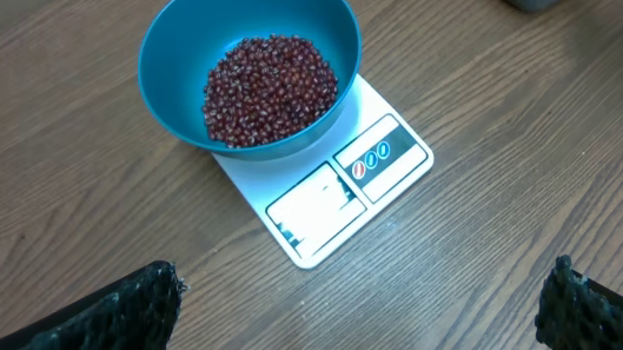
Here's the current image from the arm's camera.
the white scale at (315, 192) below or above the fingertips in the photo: above
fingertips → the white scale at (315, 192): 23.6 cm
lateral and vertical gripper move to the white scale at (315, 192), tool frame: left by 4.2 cm; down by 10.6 cm
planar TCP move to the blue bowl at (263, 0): left by 9.1 cm; up by 4.0 cm
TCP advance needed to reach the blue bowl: 29.3 cm
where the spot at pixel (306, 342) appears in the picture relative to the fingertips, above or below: below
